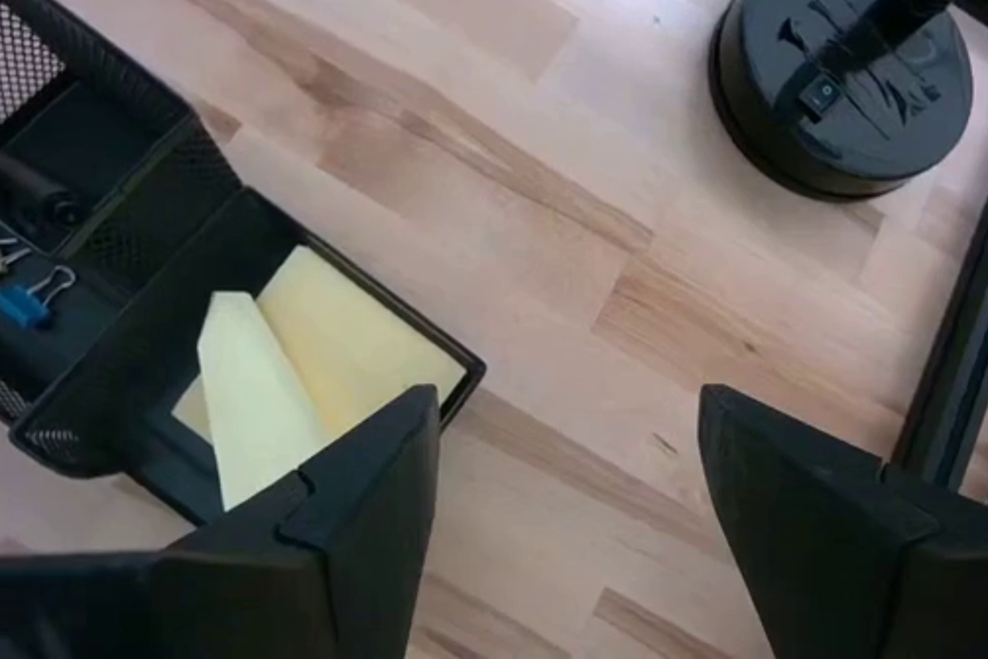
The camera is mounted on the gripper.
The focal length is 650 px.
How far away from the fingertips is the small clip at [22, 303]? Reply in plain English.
My estimate: 9.2 inches.
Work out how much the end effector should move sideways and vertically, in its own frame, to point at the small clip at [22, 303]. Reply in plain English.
Go 7.7 inches left and 1.1 inches down.
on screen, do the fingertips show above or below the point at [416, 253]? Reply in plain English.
The fingertips appear below the point at [416, 253] in the photo.
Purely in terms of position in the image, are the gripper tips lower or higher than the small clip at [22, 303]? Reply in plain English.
The gripper tips are lower in the image.
